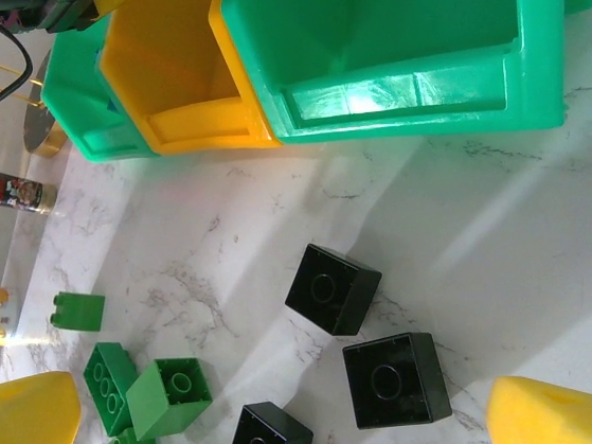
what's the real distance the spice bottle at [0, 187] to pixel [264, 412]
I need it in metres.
About 0.424 metres.
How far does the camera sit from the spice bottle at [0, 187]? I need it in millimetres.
450 millimetres from the camera.
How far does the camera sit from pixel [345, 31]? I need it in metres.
Its depth is about 0.227 metres.
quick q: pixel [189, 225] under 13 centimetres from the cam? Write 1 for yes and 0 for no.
0
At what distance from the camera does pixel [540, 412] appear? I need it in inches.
3.0 inches.
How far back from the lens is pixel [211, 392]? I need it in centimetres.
Roughly 25.1 centimetres.
